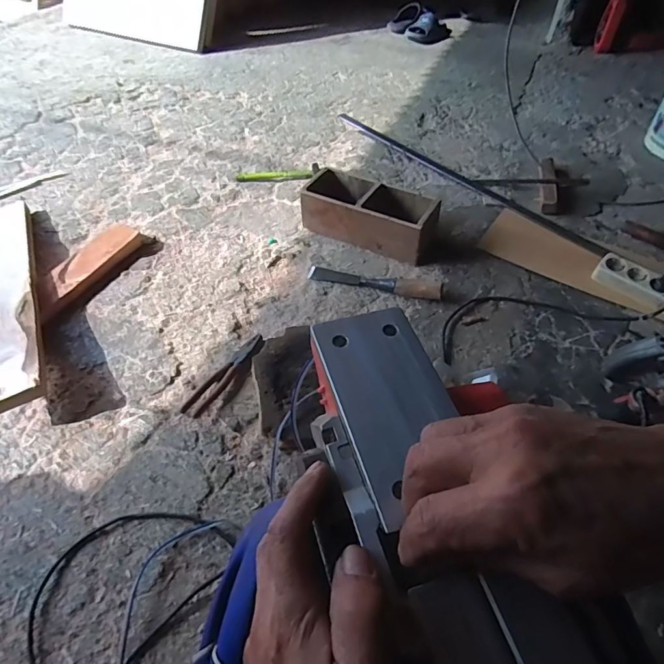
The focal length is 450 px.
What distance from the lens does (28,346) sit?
2.515 feet

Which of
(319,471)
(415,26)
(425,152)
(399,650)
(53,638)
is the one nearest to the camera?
(399,650)

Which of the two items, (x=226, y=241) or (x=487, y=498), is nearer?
(x=487, y=498)

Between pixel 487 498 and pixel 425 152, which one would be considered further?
pixel 425 152

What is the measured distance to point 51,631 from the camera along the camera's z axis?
55.3 cm

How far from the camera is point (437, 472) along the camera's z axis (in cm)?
21.1

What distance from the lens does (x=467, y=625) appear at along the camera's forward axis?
221 mm

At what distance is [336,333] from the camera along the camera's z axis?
1.092 ft

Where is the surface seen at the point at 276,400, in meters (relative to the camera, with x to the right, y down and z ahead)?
(-0.090, 0.111, 0.725)

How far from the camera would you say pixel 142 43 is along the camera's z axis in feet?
6.323

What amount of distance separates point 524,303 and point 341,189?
484mm

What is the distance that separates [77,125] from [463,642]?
1732mm

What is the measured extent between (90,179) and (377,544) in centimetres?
132.5

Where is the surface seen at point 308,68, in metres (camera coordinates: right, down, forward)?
(-0.090, -1.024, 1.734)

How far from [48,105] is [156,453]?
1464 mm

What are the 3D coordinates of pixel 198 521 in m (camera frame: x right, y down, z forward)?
(-0.191, 0.269, 0.635)

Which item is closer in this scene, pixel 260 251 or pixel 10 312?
pixel 10 312

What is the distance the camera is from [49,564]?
23.82 inches

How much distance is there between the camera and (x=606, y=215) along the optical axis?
112.0cm

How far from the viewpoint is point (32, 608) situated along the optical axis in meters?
0.567

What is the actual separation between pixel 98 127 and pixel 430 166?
3.495 feet

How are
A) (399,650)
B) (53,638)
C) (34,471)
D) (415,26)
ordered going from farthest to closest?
(415,26)
(34,471)
(53,638)
(399,650)

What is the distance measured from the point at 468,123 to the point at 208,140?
2.718 ft
